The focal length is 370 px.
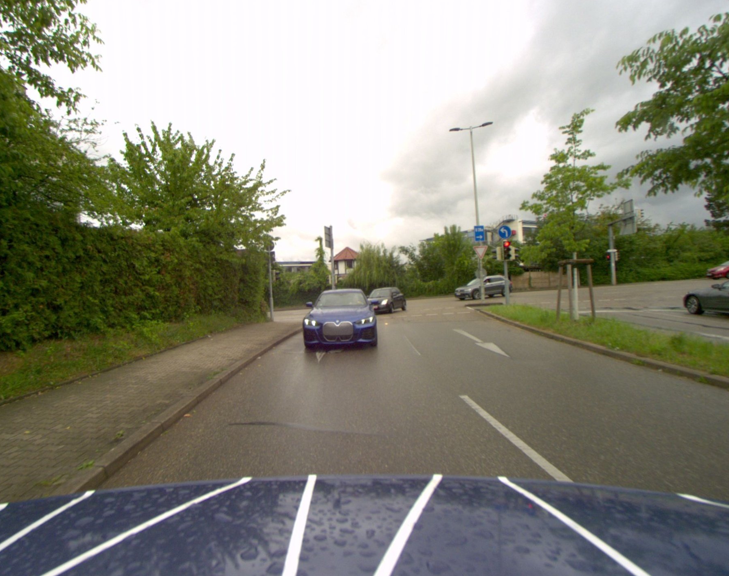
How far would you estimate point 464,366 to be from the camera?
25.1 ft

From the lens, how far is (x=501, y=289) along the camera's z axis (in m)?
29.9

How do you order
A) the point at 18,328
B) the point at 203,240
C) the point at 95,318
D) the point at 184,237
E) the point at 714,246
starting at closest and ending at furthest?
the point at 18,328, the point at 95,318, the point at 184,237, the point at 203,240, the point at 714,246

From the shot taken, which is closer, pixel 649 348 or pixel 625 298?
pixel 649 348

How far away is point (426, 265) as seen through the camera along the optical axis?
166ft

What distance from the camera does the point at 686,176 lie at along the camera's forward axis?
228 inches

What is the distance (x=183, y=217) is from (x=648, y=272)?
45.2 metres

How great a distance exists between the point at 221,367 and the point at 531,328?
8949 millimetres

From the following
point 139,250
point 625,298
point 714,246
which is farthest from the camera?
point 714,246

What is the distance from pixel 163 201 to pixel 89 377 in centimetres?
792

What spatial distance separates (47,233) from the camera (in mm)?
5927

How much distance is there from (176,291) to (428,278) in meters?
41.5

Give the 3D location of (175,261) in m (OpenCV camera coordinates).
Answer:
(-5.61, -0.78, 10.20)

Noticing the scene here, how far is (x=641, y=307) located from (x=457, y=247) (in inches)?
1050

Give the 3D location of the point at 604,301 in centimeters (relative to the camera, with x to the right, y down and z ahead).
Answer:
(1222, 70, 2141)

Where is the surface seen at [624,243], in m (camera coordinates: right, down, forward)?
(25.03, -4.34, 40.74)

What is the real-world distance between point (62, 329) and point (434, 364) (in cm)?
728

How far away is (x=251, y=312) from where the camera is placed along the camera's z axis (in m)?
15.7

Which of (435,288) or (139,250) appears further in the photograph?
(435,288)

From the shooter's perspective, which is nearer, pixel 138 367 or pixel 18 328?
pixel 18 328

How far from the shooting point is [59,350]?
616 centimetres

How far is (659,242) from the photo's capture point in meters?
42.5

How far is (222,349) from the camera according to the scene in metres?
9.24
